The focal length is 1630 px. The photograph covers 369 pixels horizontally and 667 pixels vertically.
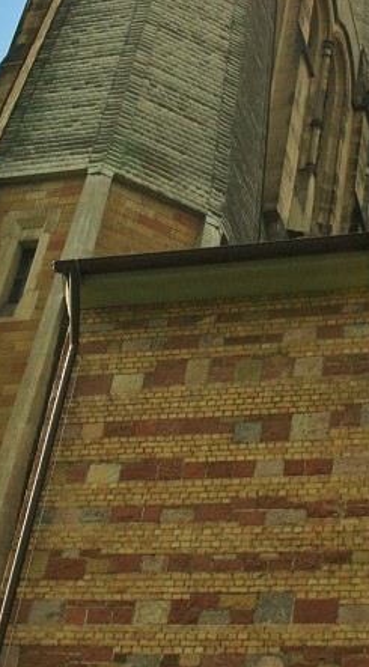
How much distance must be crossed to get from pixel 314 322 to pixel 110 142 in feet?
22.4

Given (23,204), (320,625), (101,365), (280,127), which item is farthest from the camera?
(280,127)

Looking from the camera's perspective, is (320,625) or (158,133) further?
(158,133)

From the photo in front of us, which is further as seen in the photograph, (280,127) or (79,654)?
(280,127)

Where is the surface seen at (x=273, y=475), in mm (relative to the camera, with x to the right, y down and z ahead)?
(702, 1112, 13021)

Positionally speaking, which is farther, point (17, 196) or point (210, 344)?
point (17, 196)

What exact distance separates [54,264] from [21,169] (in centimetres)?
476

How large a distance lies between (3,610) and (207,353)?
2737 mm

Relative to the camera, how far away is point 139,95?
21015mm

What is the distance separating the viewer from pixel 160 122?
20.9 m

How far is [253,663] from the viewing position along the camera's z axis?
39.8ft

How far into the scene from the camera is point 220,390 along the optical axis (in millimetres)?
13781

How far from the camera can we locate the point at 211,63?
22844 millimetres

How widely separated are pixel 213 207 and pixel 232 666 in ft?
29.7

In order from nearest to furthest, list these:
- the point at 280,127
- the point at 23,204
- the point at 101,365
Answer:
the point at 101,365 < the point at 23,204 < the point at 280,127

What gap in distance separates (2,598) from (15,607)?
18 cm

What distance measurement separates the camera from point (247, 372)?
13.8 metres

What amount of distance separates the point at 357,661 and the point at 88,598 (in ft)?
7.73

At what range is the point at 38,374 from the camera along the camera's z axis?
1705cm

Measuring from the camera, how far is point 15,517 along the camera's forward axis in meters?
15.9

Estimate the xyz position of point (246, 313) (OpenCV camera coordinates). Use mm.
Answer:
(536, -171, 14204)

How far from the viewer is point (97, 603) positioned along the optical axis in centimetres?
1297

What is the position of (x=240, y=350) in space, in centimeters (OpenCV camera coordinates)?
(48, 14, 1398)
